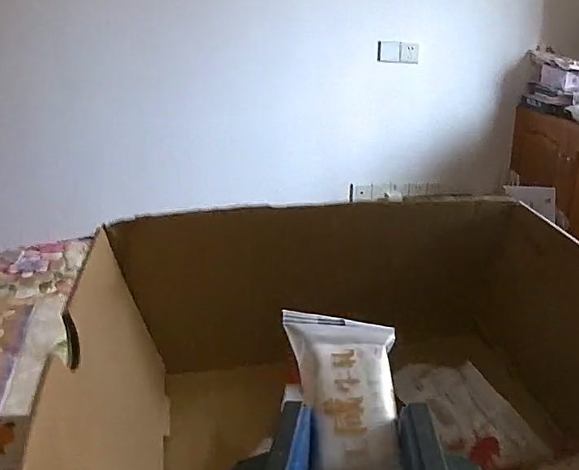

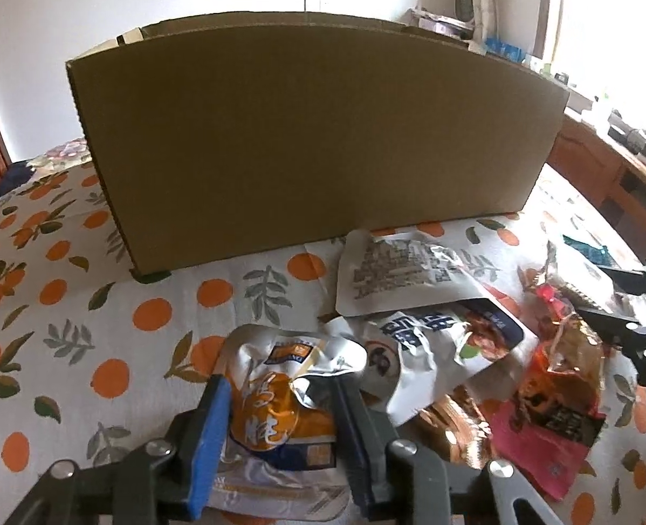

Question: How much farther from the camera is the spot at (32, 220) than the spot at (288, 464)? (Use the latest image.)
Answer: 0.11 metres

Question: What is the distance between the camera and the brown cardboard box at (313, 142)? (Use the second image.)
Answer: 0.15 metres

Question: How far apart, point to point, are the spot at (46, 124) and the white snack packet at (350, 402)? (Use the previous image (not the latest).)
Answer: 1.98 metres

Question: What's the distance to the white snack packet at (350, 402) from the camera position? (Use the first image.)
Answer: 0.12 metres

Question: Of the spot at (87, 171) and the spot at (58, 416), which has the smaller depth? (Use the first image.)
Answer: The spot at (58, 416)

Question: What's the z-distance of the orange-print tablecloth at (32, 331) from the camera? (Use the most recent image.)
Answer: 0.13 metres

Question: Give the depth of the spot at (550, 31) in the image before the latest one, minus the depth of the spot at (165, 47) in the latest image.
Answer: 1.80 metres

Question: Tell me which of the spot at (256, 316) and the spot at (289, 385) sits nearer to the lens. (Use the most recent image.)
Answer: The spot at (289, 385)

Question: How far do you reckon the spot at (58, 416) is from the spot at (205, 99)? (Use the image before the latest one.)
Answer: 1.78 metres

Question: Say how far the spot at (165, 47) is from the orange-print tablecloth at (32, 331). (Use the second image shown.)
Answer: 0.16 metres

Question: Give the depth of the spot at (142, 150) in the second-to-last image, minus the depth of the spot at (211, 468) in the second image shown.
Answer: 1.81 metres

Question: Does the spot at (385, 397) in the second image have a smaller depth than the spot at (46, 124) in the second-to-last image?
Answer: Yep

